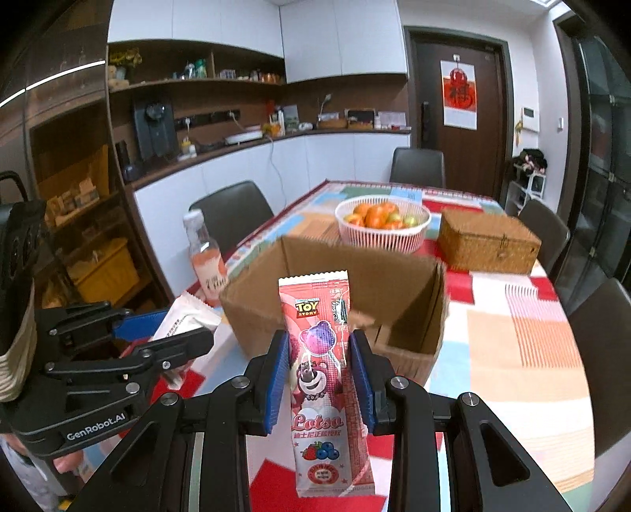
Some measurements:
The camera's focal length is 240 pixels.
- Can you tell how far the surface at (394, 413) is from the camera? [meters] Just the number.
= 0.064
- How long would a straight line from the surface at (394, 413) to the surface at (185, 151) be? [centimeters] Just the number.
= 161.0
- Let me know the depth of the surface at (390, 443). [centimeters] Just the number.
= 23.0
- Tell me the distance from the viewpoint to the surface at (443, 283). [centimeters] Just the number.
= 23.6
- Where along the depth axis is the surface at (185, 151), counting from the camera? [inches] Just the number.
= 47.1
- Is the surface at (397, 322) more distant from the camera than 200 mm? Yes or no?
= yes
